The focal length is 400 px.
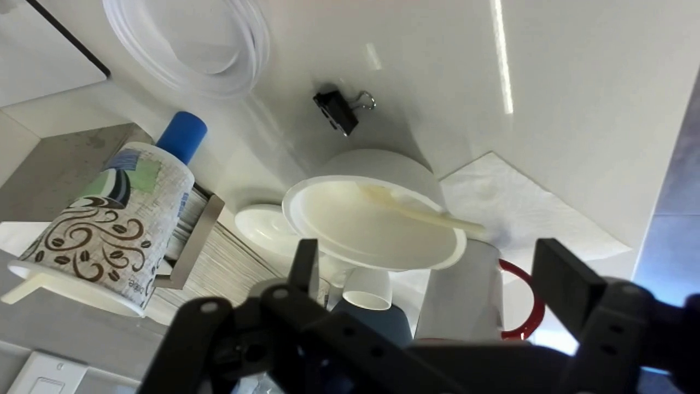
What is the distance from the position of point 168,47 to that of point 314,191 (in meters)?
0.150

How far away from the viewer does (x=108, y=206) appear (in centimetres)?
27.5

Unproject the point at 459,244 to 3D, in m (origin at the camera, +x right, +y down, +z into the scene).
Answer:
(0.085, 0.036, 0.317)

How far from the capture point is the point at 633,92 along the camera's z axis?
226 millimetres

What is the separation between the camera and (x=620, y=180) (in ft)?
0.938

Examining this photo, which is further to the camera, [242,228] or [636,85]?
[242,228]

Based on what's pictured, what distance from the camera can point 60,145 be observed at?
0.419 metres

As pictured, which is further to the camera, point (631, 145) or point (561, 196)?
point (561, 196)

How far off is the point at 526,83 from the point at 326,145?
0.530ft

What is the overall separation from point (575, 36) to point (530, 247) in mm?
233

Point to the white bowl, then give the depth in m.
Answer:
(378, 164), 0.289 m

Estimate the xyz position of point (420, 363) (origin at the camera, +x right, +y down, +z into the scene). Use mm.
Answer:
(13, 32, 78)

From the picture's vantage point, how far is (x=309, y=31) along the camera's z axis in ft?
0.808

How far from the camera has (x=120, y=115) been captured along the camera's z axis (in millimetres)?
379

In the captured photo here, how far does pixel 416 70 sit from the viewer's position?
251 mm

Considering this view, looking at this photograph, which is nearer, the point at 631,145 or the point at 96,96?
the point at 631,145

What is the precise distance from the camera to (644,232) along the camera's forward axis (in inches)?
12.91

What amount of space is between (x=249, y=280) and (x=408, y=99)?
40.2 cm
